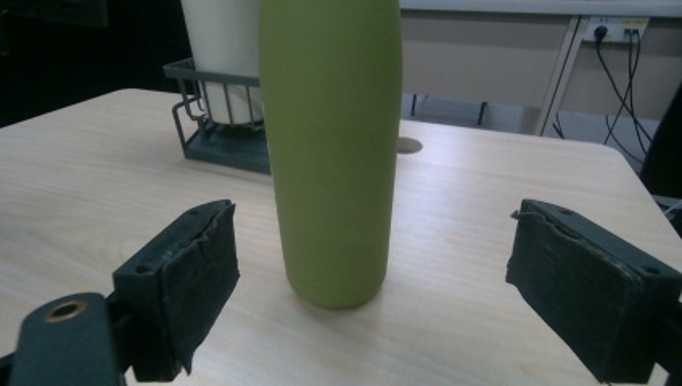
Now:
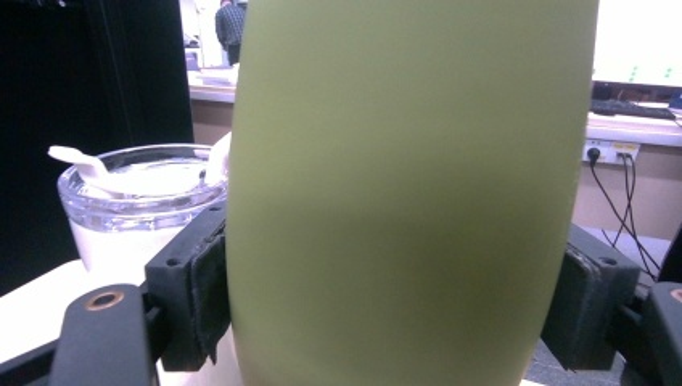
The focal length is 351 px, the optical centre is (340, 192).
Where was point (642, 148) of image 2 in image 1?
[651, 23]
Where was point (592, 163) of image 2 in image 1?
[598, 43]
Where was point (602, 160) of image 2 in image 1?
[608, 38]
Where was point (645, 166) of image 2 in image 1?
[651, 43]
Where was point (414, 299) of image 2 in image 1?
out of view
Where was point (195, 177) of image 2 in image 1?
out of view
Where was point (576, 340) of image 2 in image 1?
on the gripper
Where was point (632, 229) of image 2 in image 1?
[632, 111]
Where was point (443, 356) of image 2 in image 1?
out of view
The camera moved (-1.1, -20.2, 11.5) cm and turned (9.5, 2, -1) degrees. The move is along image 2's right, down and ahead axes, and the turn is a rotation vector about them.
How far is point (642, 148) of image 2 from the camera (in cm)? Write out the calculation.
Same point in image 1: (651, 23)
Lens distortion: small
Corrected for the turn = (651, 23) rotated by (-9.5, -2, 1) degrees = (614, 98)
Parallax in y = 98 − 148 = -50 px
Pixels from centre = 98 − 192 = -94 px
Depth = (focal length × move down − pixels from centre × move ahead) / parallax = (351 × (-20.2) − (-94) × 11.5) / (-50) = (-7090.2 − (-1081)) / (-50) = -6009.2 / (-50) = 120.2 cm
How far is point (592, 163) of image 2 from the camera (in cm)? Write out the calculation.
Same point in image 1: (598, 43)
Lens distortion: small
Corrected for the turn = (598, 43) rotated by (-9.5, -2, 1) degrees = (569, 114)
Parallax in y = 114 − 163 = -49 px
Pixels from centre = 114 − 192 = -78 px
Depth = (focal length × move down − pixels from centre × move ahead) / parallax = (351 × (-20.2) − (-78) × 11.5) / (-49) = (-7090.2 − (-897)) / (-49) = -6193.2 / (-49) = 126.4 cm
